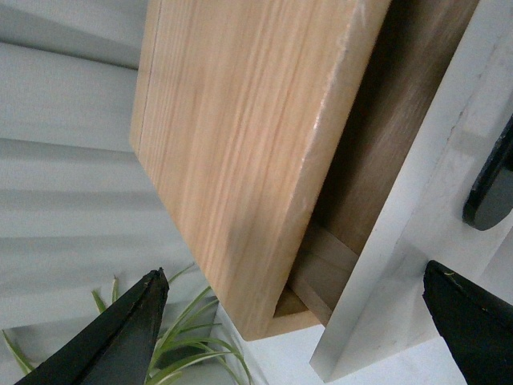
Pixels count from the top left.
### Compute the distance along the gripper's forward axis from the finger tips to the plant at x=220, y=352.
22.4 centimetres.

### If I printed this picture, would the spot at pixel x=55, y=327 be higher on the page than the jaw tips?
No.

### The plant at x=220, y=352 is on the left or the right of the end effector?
Left.

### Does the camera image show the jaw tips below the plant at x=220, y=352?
No.

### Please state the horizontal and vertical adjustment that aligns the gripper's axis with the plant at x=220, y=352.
Left 6.4 centimetres, then down 37.8 centimetres.

